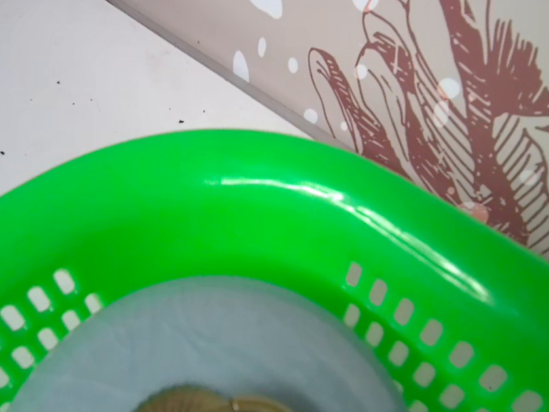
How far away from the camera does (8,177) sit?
0.820 ft

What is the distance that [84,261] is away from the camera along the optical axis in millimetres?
108

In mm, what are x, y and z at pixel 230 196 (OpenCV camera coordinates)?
(-12, -2, 116)

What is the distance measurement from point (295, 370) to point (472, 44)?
215 mm

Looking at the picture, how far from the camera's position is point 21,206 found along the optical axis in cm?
10.2

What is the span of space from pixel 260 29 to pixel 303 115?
65 millimetres

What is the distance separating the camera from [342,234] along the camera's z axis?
112mm

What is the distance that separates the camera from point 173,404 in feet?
0.227

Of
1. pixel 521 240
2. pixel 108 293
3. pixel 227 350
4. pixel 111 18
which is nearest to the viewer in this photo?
pixel 227 350

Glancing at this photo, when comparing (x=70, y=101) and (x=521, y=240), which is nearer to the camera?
(x=521, y=240)

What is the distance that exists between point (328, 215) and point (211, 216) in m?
0.031

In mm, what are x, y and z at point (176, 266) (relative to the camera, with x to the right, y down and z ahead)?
(-28, 16, 121)

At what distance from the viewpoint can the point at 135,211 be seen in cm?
11.2

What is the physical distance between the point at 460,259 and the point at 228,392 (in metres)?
0.058

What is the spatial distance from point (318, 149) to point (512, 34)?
0.158 meters

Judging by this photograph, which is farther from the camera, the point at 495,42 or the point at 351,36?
the point at 351,36

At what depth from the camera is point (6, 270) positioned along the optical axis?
9.5 centimetres

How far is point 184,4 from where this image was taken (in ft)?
1.266

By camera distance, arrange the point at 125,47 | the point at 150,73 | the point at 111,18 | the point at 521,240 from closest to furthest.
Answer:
1. the point at 521,240
2. the point at 150,73
3. the point at 125,47
4. the point at 111,18

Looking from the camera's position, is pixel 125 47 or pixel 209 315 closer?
pixel 209 315

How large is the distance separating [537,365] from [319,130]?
0.251 metres

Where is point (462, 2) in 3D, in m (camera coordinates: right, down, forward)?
(0.088, -0.089, 0.239)

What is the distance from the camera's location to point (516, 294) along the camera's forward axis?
94 mm
